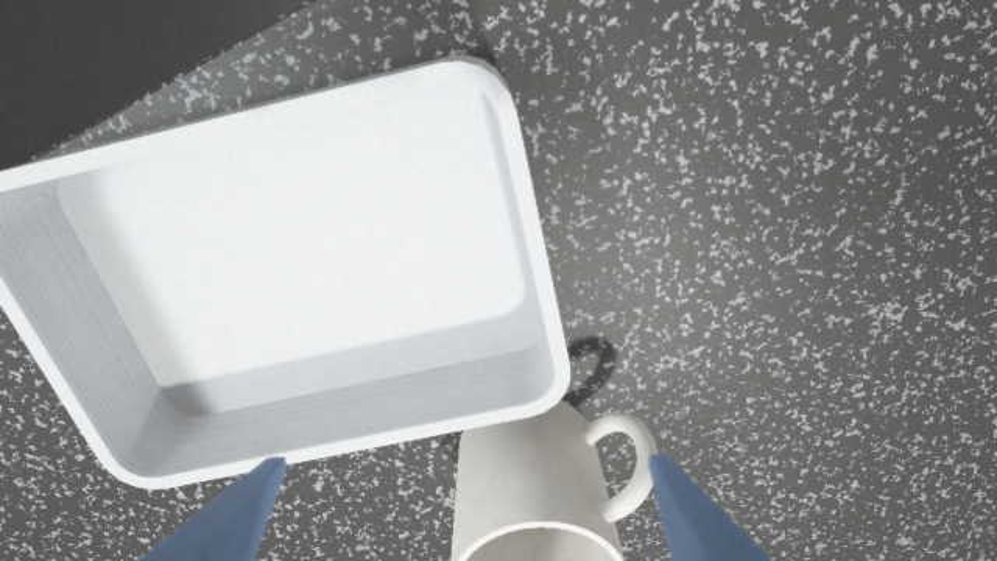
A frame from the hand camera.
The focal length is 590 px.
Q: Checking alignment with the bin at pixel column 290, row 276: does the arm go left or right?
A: My answer: left.
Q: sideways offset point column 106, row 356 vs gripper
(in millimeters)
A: Around 198 millimeters to the left.
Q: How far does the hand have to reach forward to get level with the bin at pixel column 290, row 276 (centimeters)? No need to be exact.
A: Around 18 centimeters to go.
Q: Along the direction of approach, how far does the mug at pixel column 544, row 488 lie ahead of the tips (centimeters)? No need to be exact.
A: About 11 centimeters, forward only.
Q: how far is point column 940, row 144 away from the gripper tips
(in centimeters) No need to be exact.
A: Close to 30 centimeters.
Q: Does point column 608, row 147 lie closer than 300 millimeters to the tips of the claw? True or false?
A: True.
